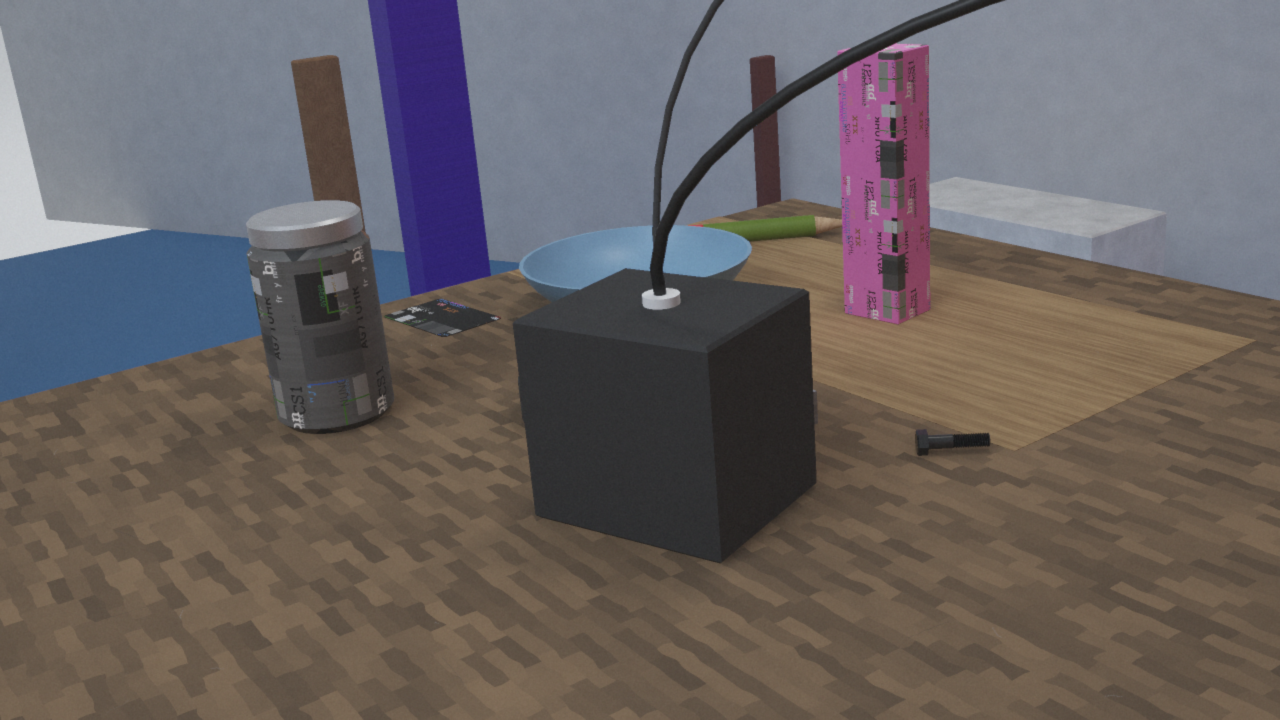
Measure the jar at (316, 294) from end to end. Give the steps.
Actual span ≈ 14.1 cm
Edges: (301, 203), (339, 431)
Span in pixels = √((339 − 301)² + (431 − 203)²) = 231 px
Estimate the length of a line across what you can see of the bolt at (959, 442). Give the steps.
Actual span ≈ 4.0 cm
Edges: (915, 442), (989, 442)
Span in pixels = 989 − 915 = 74 px
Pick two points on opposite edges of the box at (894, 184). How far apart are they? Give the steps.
Actual span ≈ 6.0 cm
Edges: (841, 184), (929, 184)
Span in pixels = 929 − 841 = 88 px
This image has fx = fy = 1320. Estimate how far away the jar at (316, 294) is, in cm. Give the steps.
Depth = focal length × actual span / span in pixels = 1320 × 14.1 / 231 = 80.6 cm
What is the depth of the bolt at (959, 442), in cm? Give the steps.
Depth = focal length × actual span / span in pixels = 1320 × 4.0 / 74 = 71.4 cm
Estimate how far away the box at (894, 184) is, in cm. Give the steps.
Depth = focal length × actual span / span in pixels = 1320 × 6.0 / 88 = 90.0 cm
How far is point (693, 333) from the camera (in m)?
0.605
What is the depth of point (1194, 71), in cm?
303.7
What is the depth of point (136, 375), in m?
0.952
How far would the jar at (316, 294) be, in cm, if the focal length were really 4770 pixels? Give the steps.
Depth = focal length × actual span / span in pixels = 4770 × 14.1 / 231 = 291.2 cm
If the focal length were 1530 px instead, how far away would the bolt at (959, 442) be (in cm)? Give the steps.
Depth = focal length × actual span / span in pixels = 1530 × 4.0 / 74 = 82.7 cm
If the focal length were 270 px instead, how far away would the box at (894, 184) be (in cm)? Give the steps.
Depth = focal length × actual span / span in pixels = 270 × 6.0 / 88 = 18.4 cm
